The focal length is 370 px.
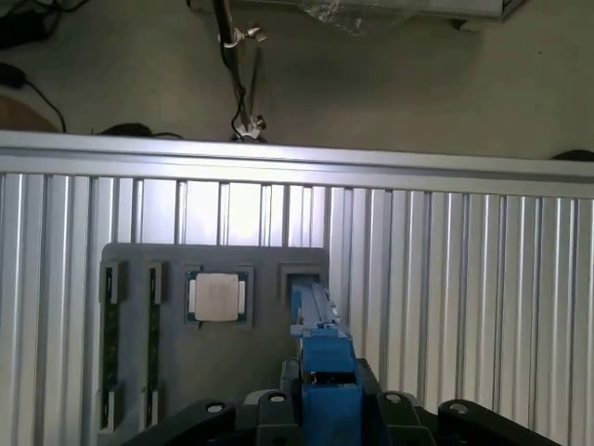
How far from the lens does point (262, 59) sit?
1.181m

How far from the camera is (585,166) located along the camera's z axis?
37.6cm

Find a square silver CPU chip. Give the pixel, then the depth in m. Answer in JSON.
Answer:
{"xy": [218, 297], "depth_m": 0.318}

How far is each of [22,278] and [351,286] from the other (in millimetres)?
298

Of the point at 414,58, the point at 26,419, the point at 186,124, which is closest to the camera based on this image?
the point at 26,419

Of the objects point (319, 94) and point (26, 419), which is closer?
point (26, 419)

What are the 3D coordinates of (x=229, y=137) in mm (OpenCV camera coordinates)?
(-214, -286, 1172)

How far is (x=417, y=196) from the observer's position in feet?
1.177

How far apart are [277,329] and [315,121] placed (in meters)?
0.965

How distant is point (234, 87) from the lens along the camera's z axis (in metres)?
0.545

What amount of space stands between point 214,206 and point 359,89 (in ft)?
3.335

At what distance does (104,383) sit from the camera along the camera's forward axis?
30.7cm

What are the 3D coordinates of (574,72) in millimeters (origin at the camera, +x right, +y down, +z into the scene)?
(1001, -554, 1299)

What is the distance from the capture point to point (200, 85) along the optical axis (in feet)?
3.825

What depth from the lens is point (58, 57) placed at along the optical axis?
3.677ft

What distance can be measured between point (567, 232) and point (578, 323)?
0.095m

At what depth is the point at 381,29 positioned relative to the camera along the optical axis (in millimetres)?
1229

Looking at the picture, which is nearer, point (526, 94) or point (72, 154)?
point (72, 154)
